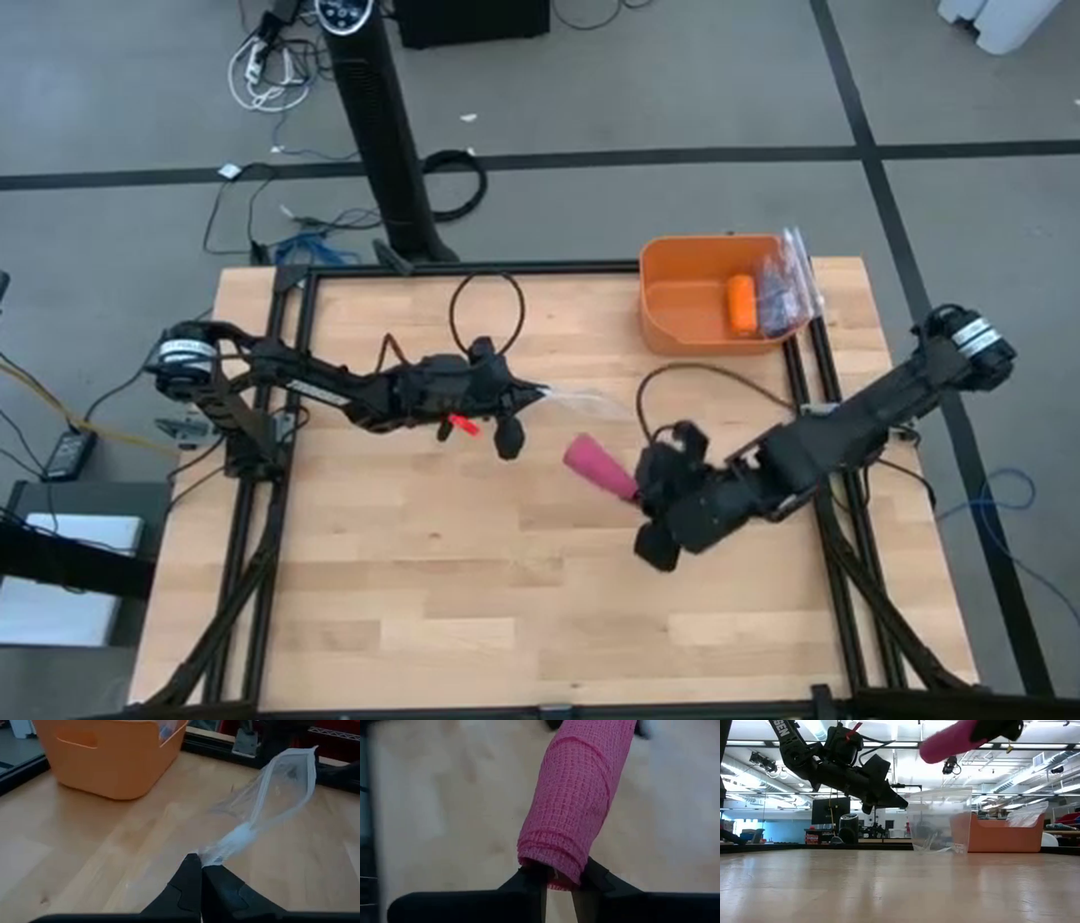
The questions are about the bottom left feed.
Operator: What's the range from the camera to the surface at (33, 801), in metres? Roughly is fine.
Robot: 0.32 m
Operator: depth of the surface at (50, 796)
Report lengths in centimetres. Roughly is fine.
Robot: 33 cm
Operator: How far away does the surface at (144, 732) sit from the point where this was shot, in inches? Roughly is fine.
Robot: 11 in
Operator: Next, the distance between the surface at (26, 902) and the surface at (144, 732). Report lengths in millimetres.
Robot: 212 mm
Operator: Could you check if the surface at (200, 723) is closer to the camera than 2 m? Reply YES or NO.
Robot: NO
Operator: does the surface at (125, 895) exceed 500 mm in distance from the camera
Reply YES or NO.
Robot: NO
